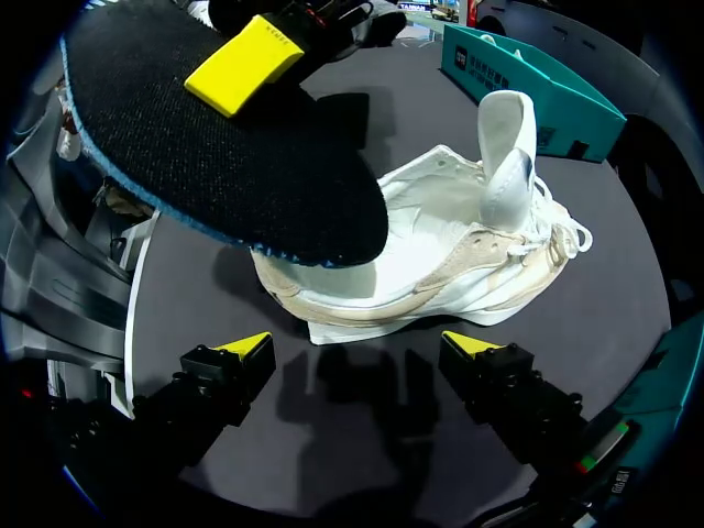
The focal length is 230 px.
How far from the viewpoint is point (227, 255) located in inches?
9.56

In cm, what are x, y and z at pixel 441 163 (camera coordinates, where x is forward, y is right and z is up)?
(12.4, 5.0, 5.3)

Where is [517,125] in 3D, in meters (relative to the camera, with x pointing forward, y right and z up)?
(0.075, 0.072, 0.057)

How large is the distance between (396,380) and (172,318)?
0.871 feet

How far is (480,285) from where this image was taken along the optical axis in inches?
5.09

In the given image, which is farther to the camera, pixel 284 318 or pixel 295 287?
pixel 284 318

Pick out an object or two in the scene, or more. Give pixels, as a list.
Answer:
- tongue (507, 143)

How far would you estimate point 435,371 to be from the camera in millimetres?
170

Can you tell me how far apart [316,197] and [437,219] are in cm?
12.4

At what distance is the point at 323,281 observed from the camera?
0.124 m

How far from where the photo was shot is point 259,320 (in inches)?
8.09

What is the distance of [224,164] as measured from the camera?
0.051 m

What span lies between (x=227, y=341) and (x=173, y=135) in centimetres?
21.6

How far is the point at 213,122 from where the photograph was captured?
50mm

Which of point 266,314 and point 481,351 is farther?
point 266,314

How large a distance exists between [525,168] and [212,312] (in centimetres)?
28.2

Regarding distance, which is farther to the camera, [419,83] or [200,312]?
[419,83]

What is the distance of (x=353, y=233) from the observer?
8.6 cm
